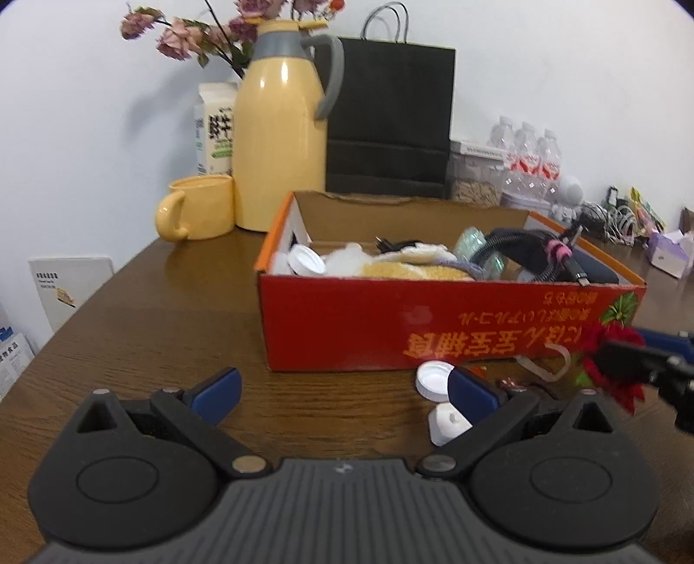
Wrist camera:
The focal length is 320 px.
<question>Which one is closer to the lens, the surface at x=449, y=289 or the surface at x=306, y=96, in this image?</question>
<answer>The surface at x=449, y=289</answer>
<question>What's the range from the camera to the surface at x=102, y=301? (in inches) A rough figure will do.</question>
<answer>10 in</answer>
<question>Need the farther of the surface at x=221, y=271 and the surface at x=408, y=387 from the camera.</question>
<answer>The surface at x=221, y=271</answer>
